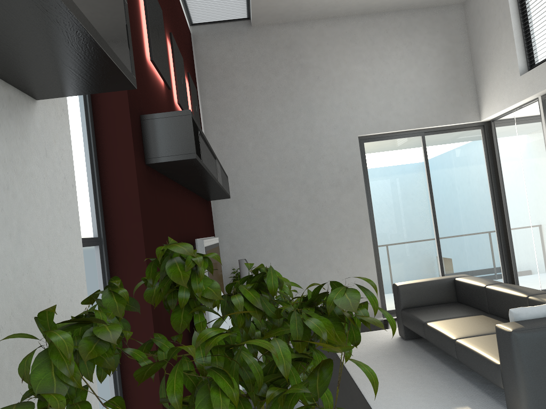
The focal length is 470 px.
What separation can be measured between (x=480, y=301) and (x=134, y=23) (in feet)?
13.8

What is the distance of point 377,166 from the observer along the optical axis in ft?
23.1

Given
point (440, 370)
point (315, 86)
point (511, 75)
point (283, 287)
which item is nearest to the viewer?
point (283, 287)

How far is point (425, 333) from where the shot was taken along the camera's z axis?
4685mm

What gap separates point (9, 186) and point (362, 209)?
6009 millimetres

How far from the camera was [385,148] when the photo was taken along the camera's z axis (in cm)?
706

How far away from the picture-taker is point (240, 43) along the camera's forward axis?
6966 mm

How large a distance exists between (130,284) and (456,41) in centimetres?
641

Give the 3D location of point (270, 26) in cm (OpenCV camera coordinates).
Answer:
(-4, -264, 700)

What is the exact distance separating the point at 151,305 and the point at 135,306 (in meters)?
1.57

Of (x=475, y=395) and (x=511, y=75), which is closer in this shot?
(x=475, y=395)

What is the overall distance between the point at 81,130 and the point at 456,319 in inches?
153

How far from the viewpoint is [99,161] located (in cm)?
258

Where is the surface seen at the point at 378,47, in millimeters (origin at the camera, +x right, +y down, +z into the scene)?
(1566, -2343, 7030)

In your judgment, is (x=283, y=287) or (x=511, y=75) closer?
(x=283, y=287)

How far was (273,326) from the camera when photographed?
1036mm

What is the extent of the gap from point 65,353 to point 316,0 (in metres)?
6.61

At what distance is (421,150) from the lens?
23.2 ft

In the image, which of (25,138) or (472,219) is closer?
(25,138)

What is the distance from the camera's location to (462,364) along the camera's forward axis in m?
4.45

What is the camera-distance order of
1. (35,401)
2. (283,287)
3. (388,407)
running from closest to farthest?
(283,287) → (35,401) → (388,407)

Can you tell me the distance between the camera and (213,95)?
6912 mm

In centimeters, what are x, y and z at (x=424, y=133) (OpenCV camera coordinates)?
(228, -106, 711)
